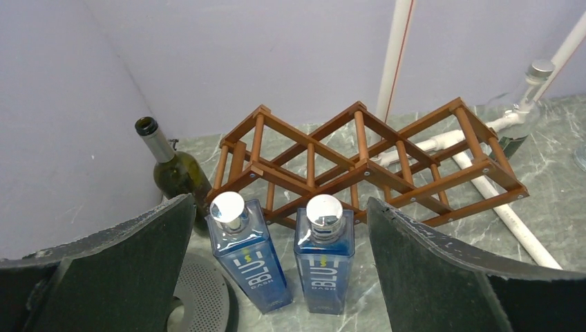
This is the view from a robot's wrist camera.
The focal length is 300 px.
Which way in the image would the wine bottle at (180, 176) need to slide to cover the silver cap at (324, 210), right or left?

right

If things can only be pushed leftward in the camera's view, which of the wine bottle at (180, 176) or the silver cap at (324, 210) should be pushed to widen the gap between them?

the wine bottle

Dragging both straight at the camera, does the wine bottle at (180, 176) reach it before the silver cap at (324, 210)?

no

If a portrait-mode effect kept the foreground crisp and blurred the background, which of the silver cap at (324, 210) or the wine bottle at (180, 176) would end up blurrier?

the wine bottle

